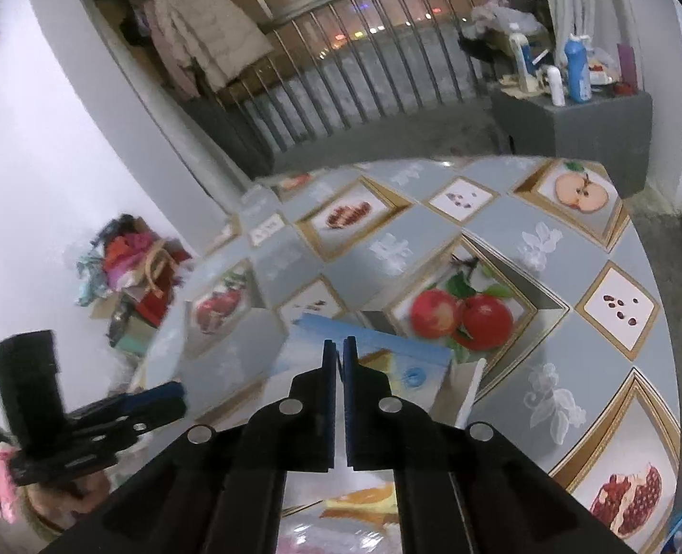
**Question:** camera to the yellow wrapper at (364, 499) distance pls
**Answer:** Approximately 0.153 m.

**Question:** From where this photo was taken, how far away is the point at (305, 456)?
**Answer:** Approximately 0.066 m.

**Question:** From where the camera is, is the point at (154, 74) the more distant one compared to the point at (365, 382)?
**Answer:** Yes.

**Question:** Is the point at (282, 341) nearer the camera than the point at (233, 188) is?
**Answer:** Yes.

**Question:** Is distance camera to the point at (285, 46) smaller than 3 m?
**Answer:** Yes.

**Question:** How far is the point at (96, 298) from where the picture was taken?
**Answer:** Approximately 1.019 m.

